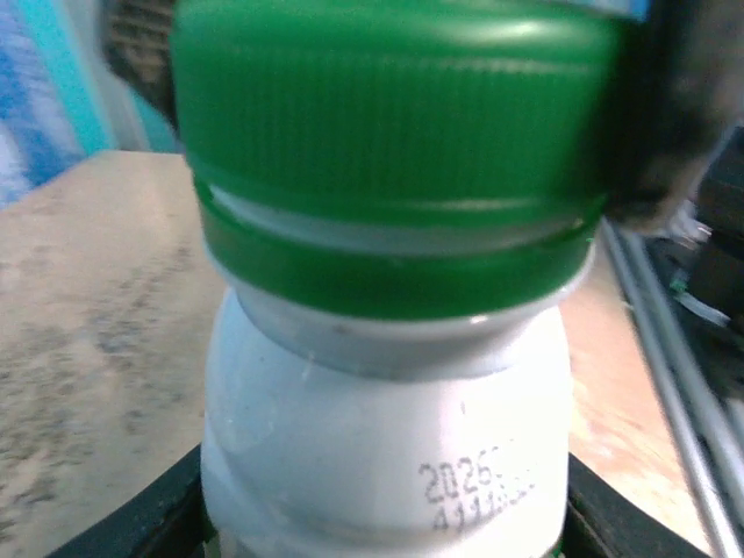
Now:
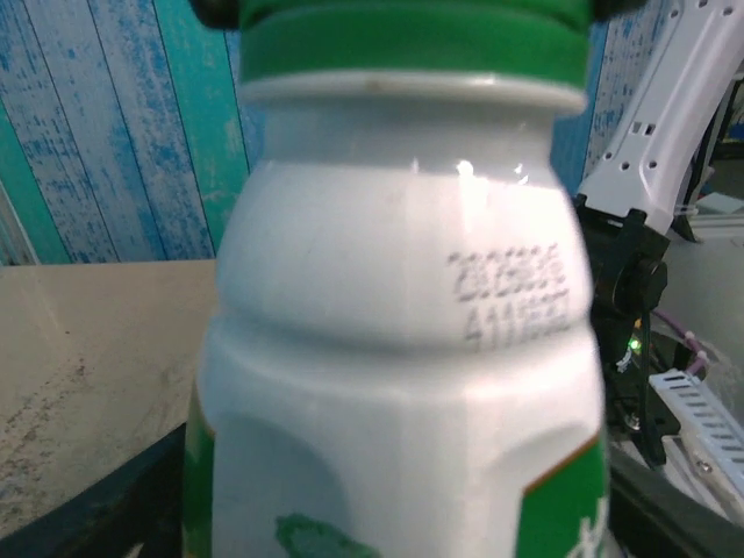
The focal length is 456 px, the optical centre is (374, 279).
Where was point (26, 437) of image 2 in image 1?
[134, 303]
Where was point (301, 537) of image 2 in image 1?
moved
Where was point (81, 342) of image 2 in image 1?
[183, 226]
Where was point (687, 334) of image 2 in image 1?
out of view
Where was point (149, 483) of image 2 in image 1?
on the gripper
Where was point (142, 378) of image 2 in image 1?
hidden
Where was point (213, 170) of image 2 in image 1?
hidden
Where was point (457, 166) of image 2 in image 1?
moved
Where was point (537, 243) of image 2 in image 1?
moved
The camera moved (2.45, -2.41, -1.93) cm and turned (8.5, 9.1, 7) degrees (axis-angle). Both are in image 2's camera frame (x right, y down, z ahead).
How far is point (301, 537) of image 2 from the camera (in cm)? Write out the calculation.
Same point in image 1: it moved, so can't triangulate
Estimated depth ≈ 6.1 cm
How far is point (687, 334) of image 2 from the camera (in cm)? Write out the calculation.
Same point in image 1: out of view, so can't triangulate
Estimated depth ≈ 44.4 cm
